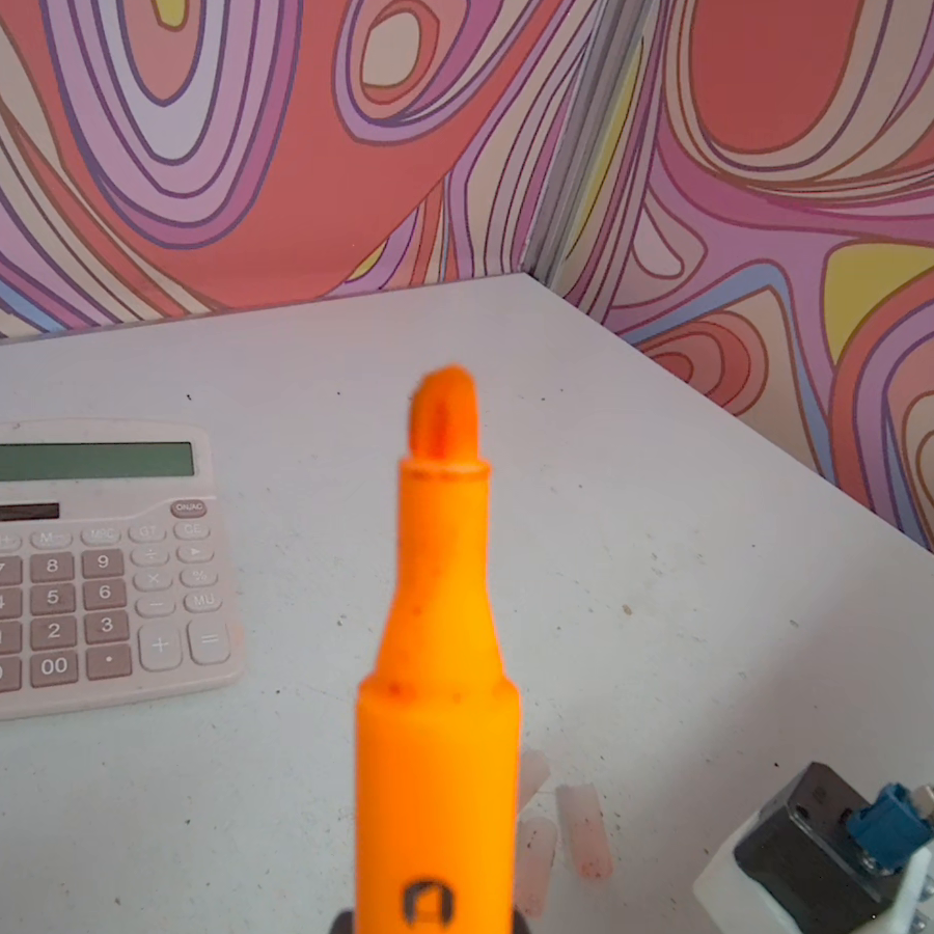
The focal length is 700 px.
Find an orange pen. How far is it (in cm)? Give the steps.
Position in the image: (437, 698)
Endpoints: (357, 779), (516, 781)
Size in pixels = √((516 − 357)² + (781 − 779)²) = 159 px
Actual size ≈ 1.5 cm
Distance = focal length × actual size / size in pixels = 700 × 1.5 / 159 = 6.6 cm
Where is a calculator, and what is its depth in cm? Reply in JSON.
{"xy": [98, 612], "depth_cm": 31.7}
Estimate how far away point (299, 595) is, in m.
0.381
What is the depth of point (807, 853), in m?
0.178
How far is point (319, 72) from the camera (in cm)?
54.6
